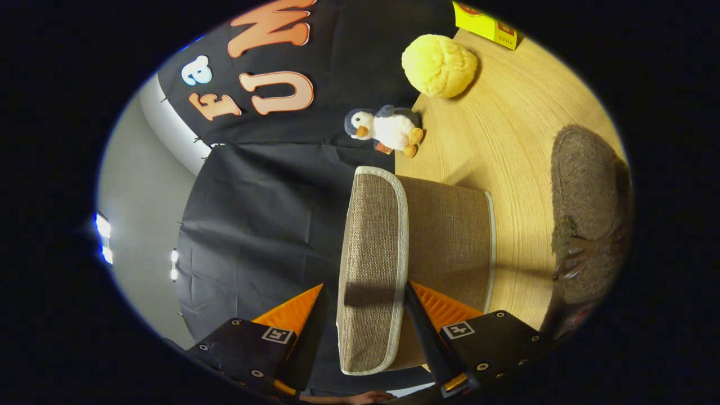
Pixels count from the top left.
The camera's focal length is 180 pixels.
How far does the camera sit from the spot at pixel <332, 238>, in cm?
91 cm.

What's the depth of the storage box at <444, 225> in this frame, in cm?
18 cm.

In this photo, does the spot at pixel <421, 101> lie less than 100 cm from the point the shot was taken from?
Yes.

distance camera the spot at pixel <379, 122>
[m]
0.44 m.

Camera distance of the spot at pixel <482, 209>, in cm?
20 cm.

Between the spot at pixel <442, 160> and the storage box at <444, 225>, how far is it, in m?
0.23 m.

